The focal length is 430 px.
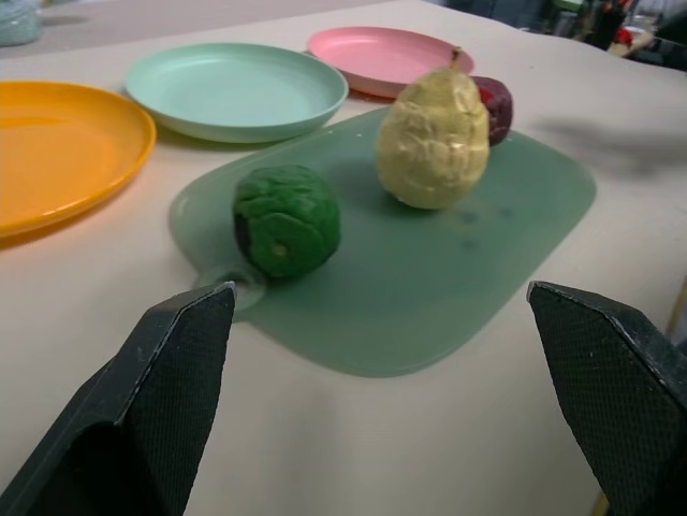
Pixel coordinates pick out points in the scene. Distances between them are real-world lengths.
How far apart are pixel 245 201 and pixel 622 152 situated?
14.80 inches

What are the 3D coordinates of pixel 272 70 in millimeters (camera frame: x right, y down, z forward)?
(-74, -196, 439)

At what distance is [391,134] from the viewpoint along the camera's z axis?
254 millimetres

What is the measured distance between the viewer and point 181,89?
1.276ft

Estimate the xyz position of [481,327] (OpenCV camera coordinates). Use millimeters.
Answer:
(70, 34, 217)

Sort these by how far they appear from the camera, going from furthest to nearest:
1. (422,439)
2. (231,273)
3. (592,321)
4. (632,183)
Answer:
1. (632,183)
2. (231,273)
3. (422,439)
4. (592,321)

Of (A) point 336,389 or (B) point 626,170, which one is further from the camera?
(B) point 626,170

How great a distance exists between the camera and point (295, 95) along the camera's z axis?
41.2cm

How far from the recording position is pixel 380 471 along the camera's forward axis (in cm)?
15.7

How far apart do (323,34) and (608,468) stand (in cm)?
54.0

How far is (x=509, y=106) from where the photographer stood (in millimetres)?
335

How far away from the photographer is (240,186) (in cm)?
20.2

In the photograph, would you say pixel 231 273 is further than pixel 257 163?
No

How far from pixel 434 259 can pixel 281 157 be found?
0.469 ft

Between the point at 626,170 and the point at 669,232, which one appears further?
the point at 626,170

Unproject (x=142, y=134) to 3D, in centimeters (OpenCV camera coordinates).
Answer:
(-14.7, -9.1, 30.8)

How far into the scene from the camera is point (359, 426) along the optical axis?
6.70 inches

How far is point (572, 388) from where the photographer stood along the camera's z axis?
8.3 centimetres

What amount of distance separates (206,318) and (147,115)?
0.945 feet

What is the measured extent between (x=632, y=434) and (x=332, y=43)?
0.54 m

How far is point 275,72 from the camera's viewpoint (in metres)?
0.44

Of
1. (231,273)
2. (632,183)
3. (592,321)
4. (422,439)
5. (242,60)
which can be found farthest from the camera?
(242,60)

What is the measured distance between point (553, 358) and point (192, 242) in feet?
0.66
